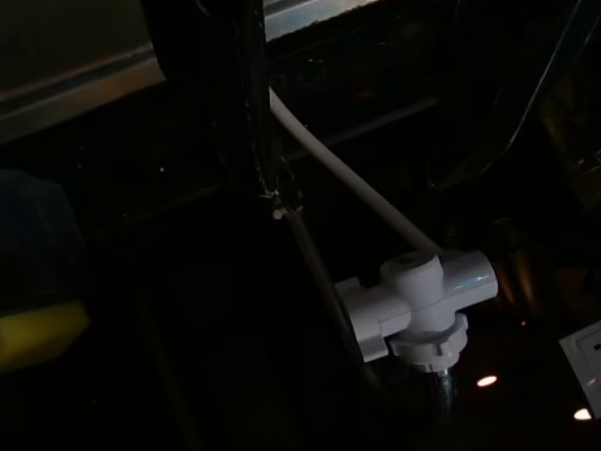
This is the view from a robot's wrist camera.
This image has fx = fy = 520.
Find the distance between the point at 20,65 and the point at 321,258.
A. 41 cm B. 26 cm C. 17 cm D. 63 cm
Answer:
B
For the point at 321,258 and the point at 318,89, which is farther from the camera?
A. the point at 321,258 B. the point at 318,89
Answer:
B
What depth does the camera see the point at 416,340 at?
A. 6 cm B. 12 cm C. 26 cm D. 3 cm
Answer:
C
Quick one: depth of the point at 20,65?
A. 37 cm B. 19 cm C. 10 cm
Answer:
A
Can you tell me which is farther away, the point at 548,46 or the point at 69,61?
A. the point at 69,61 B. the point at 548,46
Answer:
A
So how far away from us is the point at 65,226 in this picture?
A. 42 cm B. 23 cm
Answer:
A
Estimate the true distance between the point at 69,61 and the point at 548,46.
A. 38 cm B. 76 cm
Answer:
A
